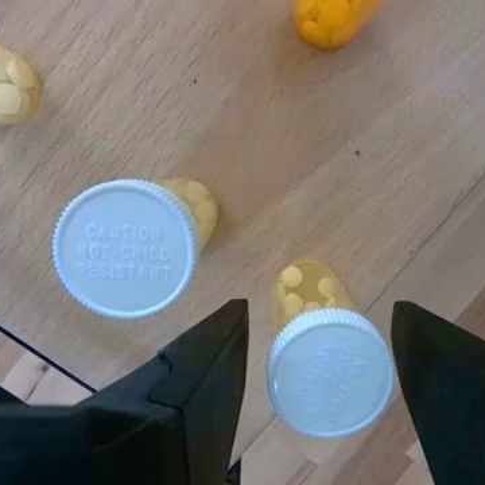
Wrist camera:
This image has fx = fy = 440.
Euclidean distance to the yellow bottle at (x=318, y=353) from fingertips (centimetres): 2.6
